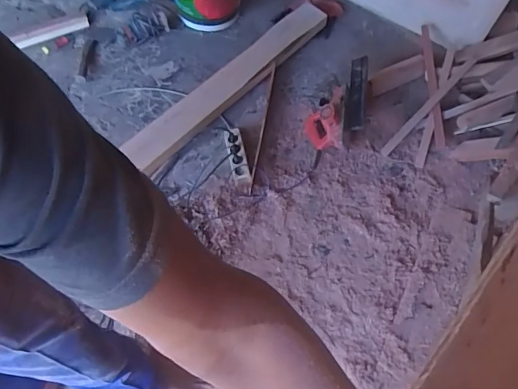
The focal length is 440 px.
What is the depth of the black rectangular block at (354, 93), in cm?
155.5
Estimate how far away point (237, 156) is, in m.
1.440
